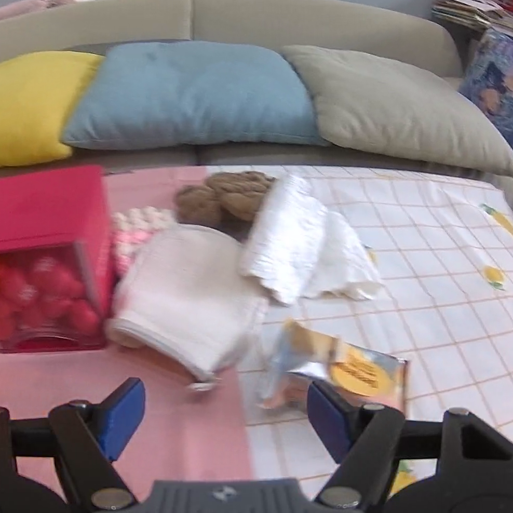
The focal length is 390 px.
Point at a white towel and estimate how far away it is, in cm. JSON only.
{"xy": [185, 301], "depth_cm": 33.5}
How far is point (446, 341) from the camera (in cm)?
33.4
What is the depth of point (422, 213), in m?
0.494
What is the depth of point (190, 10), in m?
0.979
